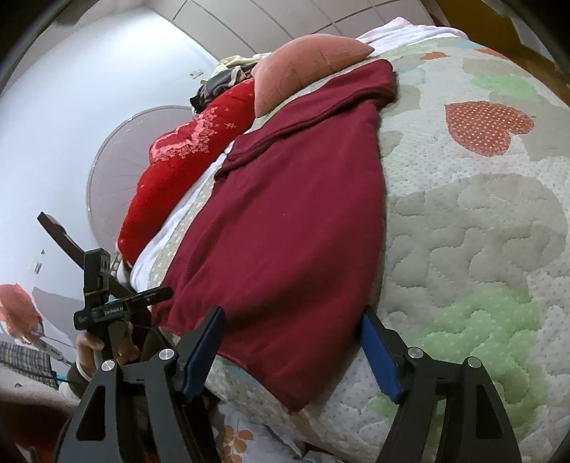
[INFO] the pink cushion range from camera (metres): 0.456
[INFO] depth to point (421,97) (metres): 0.171
[INFO] point (261,188) camera range (metres): 0.264
[INFO] red pillow position in the image: (185,167)
